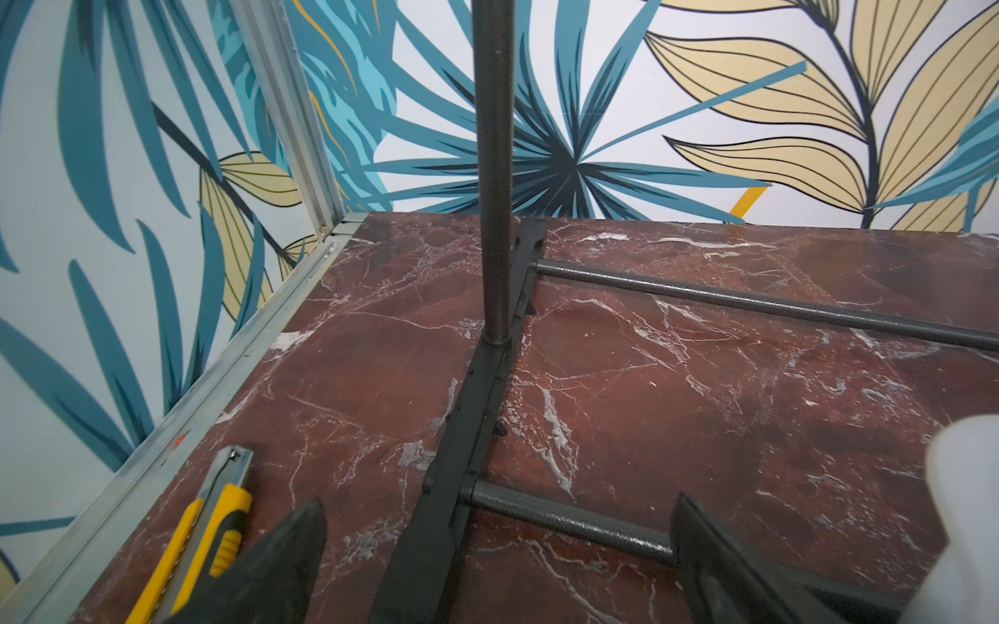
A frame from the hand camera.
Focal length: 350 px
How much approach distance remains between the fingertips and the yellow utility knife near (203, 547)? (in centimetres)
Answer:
3.5 centimetres
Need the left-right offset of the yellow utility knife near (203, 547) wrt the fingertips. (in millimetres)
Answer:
136 millimetres to the left
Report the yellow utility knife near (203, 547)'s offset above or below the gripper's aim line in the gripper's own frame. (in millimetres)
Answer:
75 millimetres down
